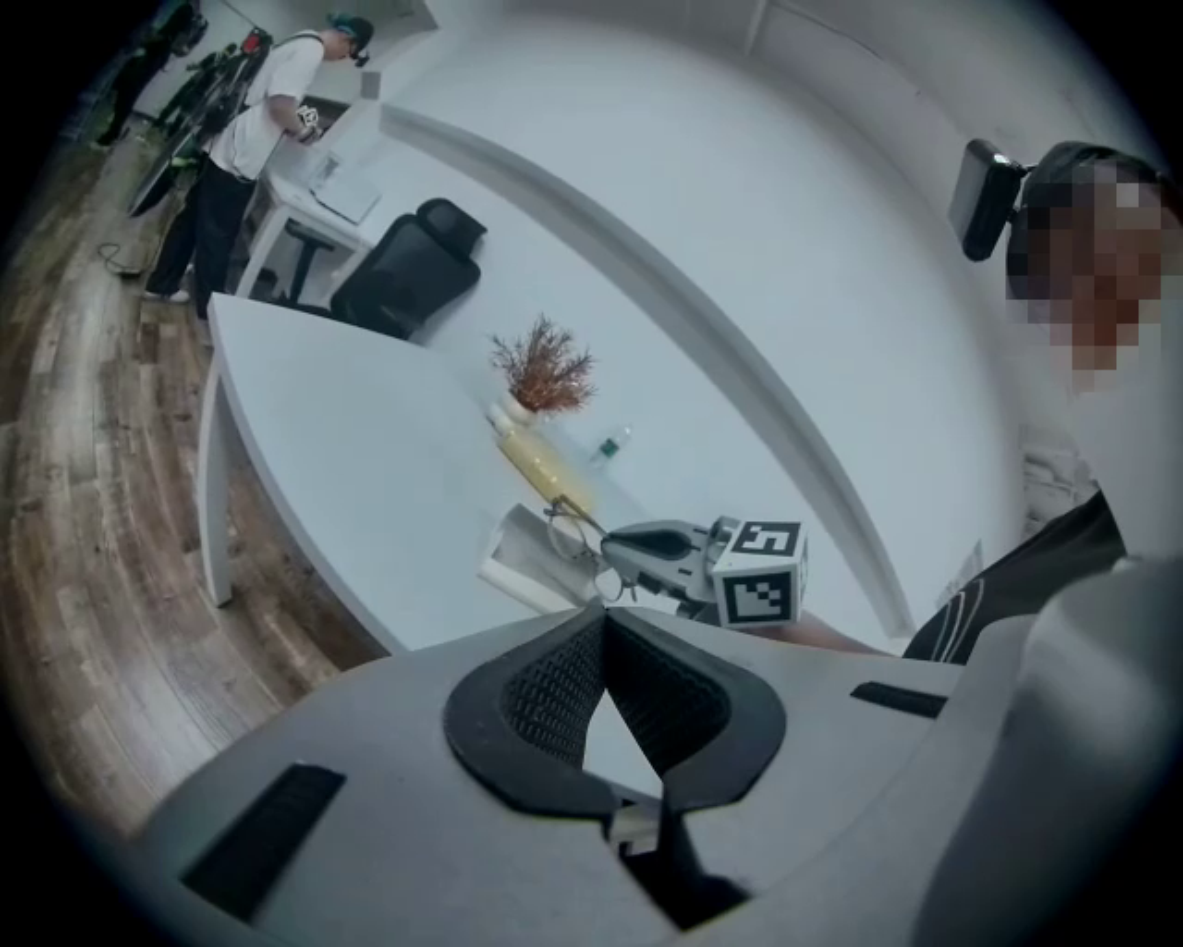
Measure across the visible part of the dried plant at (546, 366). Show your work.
Real size ≈ 18.3 cm
Opposite edges: (527, 335), (573, 409)
Apparent size = √((573 − 527)² + (409 − 335)²) = 87 px
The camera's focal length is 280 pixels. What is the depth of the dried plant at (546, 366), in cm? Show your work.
Distance from the camera = focal length × real size / apparent size = 280 × 18.3 / 87 = 58.9 cm
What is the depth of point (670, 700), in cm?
6.8
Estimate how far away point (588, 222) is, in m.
0.941
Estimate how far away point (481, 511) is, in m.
0.349
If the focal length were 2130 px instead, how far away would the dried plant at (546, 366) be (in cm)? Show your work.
Distance from the camera = focal length × real size / apparent size = 2130 × 18.3 / 87 = 448.0 cm
